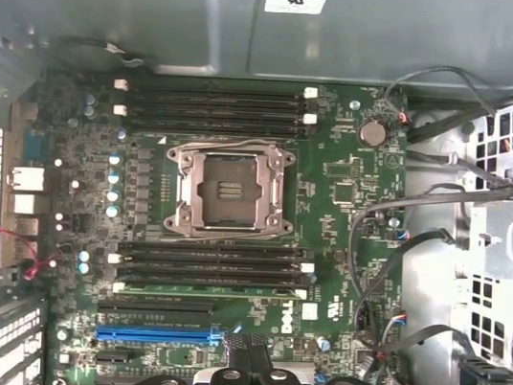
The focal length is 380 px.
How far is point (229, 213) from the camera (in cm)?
30.5
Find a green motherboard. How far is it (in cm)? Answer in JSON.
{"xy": [116, 139], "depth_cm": 30.8}
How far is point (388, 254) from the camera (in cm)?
30.8
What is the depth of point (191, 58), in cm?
28.4
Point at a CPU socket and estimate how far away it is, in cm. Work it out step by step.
Location: (231, 182)
Endpoints: (177, 188), (283, 189)
Apparent span = sqrt((283 - 177)**2 + (189 - 188)**2) = 106 px
Real span ~ 8.4 cm
Depth = focal length * real span / apparent span = 380 * 8.4 / 106 = 30.1 cm
